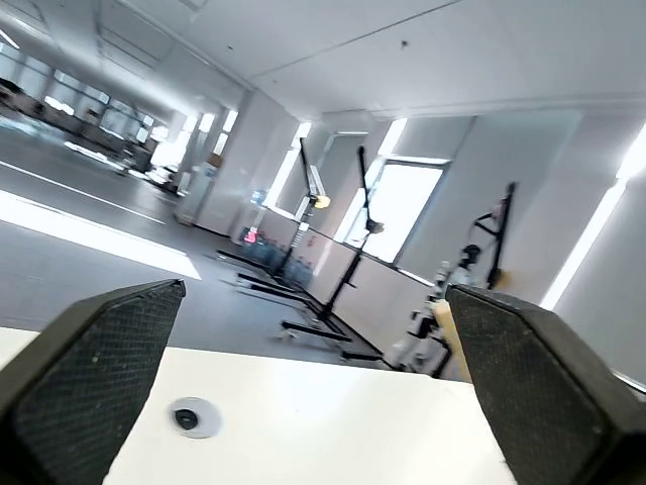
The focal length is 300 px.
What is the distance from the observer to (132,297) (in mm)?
71

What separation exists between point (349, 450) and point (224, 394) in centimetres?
17.4

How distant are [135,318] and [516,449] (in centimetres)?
8.9

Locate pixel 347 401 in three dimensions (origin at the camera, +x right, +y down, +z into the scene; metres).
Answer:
(0.041, 0.226, 0.506)

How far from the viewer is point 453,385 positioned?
2.830 feet

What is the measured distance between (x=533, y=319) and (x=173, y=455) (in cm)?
31.7

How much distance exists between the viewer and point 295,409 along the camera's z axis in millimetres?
419

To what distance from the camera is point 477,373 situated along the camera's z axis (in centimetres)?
7.9

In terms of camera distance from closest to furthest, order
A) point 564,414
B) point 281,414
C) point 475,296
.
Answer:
point 564,414 → point 475,296 → point 281,414

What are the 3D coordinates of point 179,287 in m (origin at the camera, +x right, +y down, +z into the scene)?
(-0.046, 0.007, 0.098)

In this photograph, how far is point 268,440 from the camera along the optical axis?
13.63 inches

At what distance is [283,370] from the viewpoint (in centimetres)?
50.5

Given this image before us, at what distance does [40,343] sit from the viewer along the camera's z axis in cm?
5.6

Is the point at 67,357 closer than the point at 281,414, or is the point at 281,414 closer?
the point at 67,357

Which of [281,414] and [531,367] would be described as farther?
[281,414]

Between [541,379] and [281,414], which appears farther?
[281,414]

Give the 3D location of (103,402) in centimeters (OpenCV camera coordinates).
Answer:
(-4.5, 2.8, 6.3)

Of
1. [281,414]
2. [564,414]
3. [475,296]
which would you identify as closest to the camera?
[564,414]

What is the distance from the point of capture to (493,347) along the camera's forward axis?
73 mm

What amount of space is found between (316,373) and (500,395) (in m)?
0.508

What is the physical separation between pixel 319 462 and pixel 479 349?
1.115 ft

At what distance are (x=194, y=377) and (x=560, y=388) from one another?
408mm

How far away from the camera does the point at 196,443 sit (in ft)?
0.976
